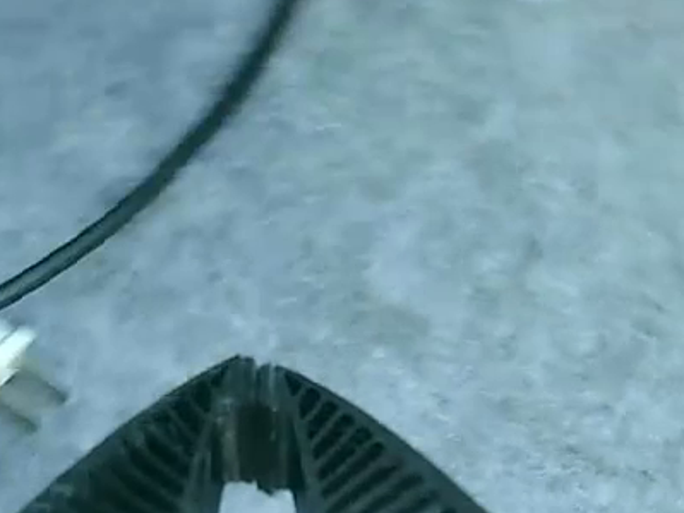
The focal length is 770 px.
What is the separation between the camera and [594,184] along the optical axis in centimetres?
19.3

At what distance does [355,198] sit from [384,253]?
1.5 cm

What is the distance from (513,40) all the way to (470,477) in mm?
111

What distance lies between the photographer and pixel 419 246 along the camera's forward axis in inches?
7.53

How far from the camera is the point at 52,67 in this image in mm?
177

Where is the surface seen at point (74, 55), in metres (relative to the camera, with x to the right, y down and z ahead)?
(-0.062, -0.047, 0.177)

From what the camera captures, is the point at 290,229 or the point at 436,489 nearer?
the point at 436,489

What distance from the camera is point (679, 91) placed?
0.193 meters

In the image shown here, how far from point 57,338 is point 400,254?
0.086 m

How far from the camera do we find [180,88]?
180 mm

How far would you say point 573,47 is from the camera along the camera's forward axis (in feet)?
0.619

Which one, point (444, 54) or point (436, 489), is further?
point (444, 54)

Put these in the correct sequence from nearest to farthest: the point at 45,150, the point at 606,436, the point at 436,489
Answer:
the point at 436,489 → the point at 45,150 → the point at 606,436

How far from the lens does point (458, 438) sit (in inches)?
7.94

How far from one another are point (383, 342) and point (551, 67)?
0.079 metres

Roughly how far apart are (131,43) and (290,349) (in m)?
0.083

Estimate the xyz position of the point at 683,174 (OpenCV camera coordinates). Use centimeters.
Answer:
(8.5, -2.1, 19.6)

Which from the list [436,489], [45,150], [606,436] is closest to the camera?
[436,489]

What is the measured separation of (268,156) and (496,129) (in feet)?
0.183

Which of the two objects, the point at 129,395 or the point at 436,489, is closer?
the point at 436,489

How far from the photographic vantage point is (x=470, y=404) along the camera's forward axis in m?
0.200

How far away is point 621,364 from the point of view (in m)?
0.202

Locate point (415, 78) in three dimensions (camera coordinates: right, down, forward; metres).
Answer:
(0.018, -0.043, 0.185)
